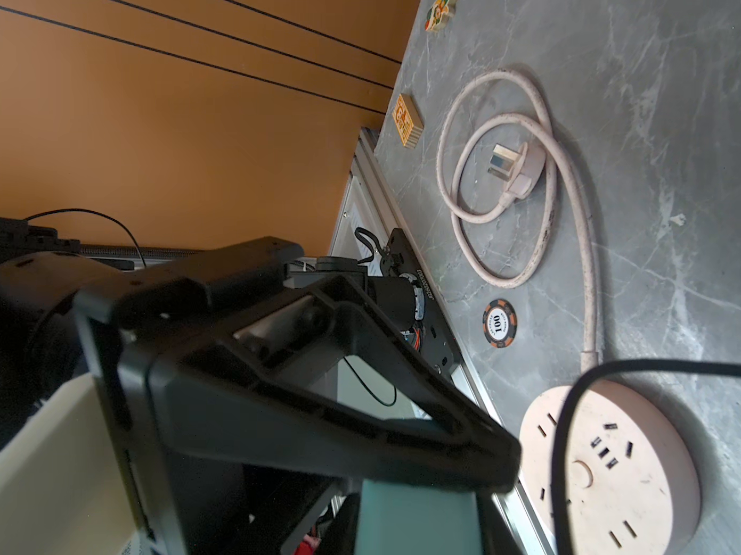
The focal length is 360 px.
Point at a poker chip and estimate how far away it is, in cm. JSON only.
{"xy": [500, 316], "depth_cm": 31.4}
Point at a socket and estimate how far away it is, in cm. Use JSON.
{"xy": [632, 486], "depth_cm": 19.2}
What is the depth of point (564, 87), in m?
0.256
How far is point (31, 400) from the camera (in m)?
0.135
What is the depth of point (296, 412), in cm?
7.8
